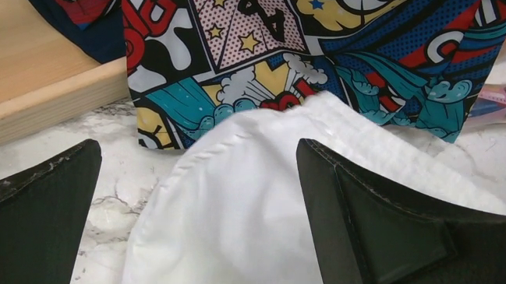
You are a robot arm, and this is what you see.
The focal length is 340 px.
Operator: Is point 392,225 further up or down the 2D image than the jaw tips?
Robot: Down.
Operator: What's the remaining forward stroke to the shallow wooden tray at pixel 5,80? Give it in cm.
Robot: 16.6 cm.
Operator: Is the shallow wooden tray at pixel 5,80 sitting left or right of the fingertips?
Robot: Left.
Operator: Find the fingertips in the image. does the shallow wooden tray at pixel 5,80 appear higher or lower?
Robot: Higher.
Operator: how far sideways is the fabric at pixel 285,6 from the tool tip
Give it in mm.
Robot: 63 mm right.
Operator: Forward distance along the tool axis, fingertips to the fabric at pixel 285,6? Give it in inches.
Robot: 5.9 in.
